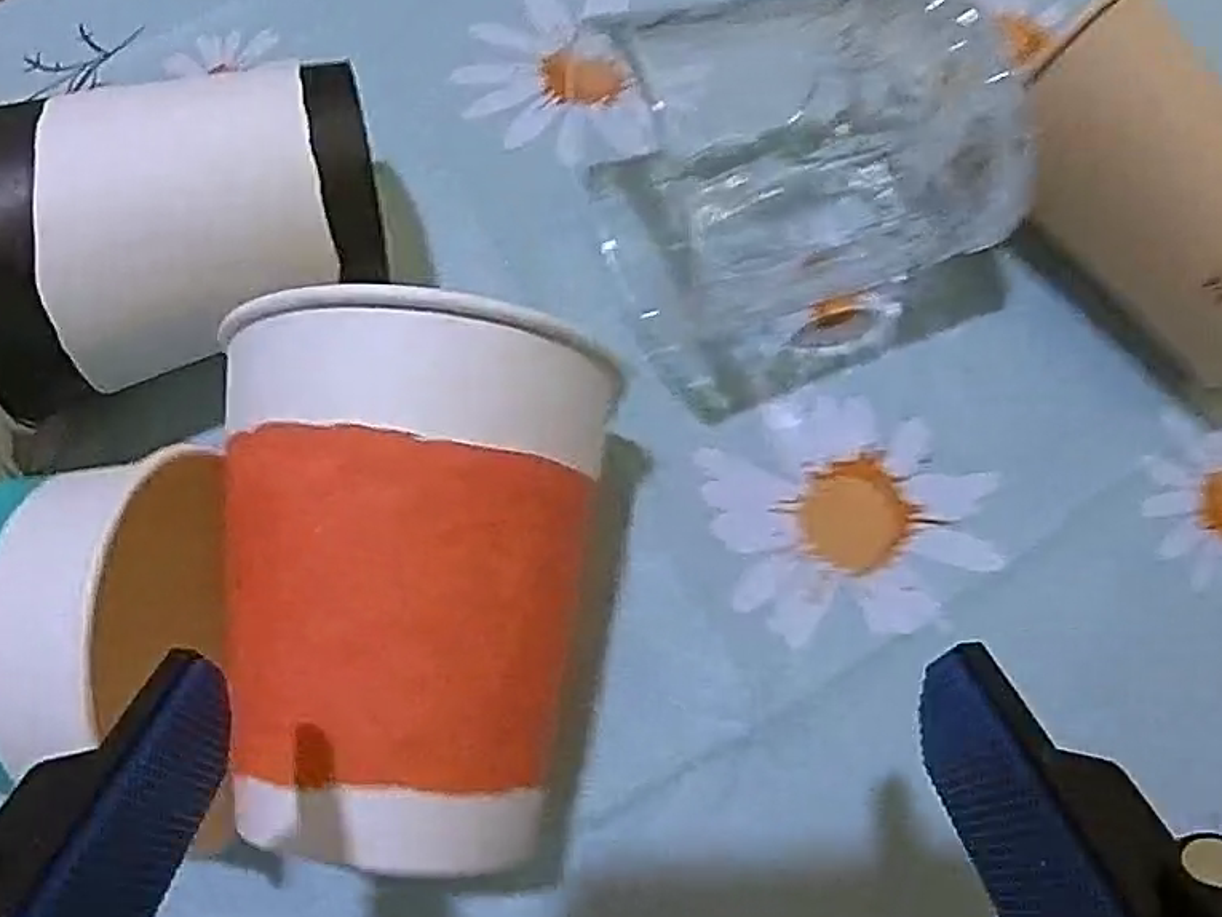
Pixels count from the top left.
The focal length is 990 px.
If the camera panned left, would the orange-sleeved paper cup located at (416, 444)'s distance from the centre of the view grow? No.
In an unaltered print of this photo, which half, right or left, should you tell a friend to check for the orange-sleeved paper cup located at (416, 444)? Left.
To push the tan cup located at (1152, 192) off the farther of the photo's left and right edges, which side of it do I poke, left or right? Right.
